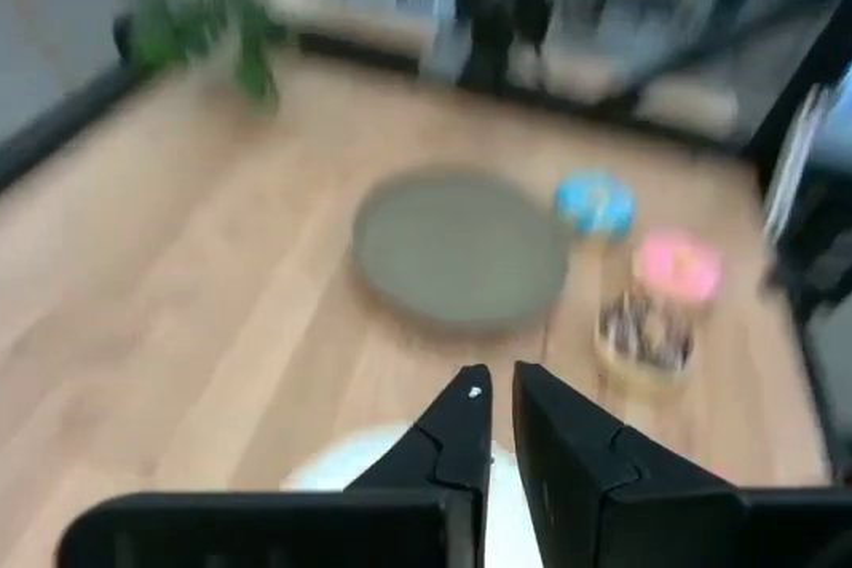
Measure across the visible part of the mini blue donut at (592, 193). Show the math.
Physical span ≈ 8.1 cm
Opposite edges: (555, 198), (634, 207)
Span in the image = sqrt((634 - 555)^2 + (207 - 198)^2) = 80 px
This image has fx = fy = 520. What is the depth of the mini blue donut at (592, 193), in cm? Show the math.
Distance = focal length * physical span / span in the image = 520 * 8.1 / 80 = 52.6 cm
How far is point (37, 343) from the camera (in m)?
0.365
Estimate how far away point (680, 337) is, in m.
0.425
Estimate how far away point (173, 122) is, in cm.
54.5
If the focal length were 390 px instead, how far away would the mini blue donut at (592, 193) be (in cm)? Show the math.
Distance = focal length * physical span / span in the image = 390 * 8.1 / 80 = 39.5 cm
